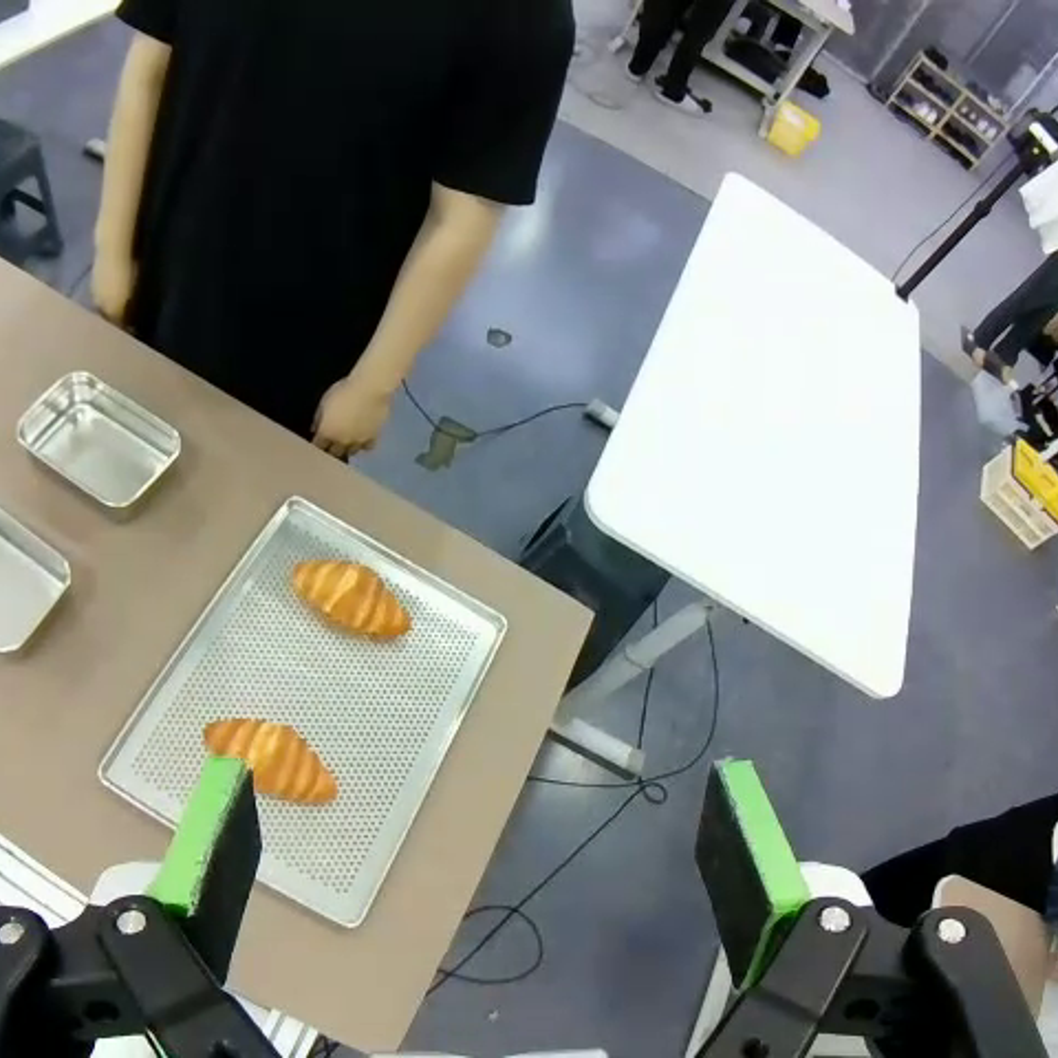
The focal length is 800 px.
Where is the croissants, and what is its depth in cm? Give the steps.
Location: (353, 598)
Edge pixels: (292, 586), (405, 608)
Span in the image = √((405 − 292)² + (608 − 586)²) = 115 px
Physical span ≈ 12.8 cm
Distance = focal length × physical span / span in the image = 800 × 12.8 / 115 = 89.0 cm
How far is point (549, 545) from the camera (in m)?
1.684
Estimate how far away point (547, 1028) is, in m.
1.536
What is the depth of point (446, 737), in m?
0.869
